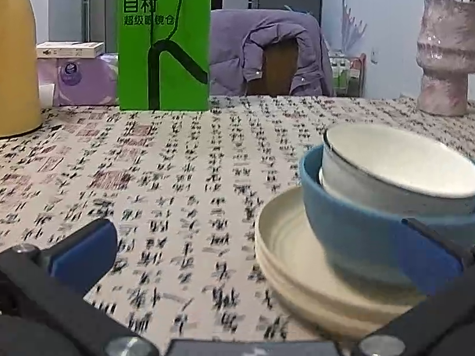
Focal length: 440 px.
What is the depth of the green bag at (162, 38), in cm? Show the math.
Real span: about 17.6 cm
Endpoints: (118, 38), (209, 38)
Span in the image = 209 - 118 = 91 px
Distance from the camera = focal length * real span / span in the image = 440 * 17.6 / 91 = 85.1 cm
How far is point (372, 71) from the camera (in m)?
2.300
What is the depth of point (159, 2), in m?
0.787
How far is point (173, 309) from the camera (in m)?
0.283
